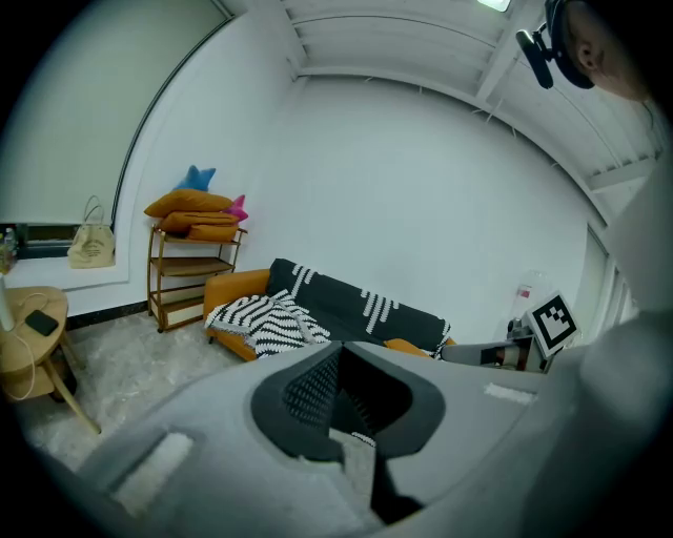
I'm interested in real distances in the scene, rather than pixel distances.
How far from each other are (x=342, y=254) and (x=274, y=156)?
121.0 centimetres

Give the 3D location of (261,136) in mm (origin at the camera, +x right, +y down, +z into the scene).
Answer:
(-732, -1275, 1215)

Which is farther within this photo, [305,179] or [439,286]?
[305,179]

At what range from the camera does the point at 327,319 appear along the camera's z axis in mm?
1087

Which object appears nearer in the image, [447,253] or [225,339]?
[225,339]

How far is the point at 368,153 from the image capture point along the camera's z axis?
117.9 centimetres

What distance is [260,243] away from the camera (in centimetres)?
141.2

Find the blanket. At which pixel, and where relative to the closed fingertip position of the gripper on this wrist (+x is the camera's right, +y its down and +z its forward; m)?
[314, 310], offset (-0.167, 0.282, 1.052)

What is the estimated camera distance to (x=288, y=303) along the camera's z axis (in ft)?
3.523

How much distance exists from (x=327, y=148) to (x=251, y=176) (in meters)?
0.766

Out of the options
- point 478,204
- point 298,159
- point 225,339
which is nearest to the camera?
point 225,339

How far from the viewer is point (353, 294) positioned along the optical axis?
1192 mm

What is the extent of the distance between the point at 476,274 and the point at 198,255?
7.750ft

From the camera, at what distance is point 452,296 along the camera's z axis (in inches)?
42.78

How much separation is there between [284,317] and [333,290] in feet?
1.494

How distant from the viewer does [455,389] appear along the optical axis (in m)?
0.046

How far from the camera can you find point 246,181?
1284 millimetres

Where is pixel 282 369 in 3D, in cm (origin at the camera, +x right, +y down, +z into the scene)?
(-2.6, 5.1, 6.8)
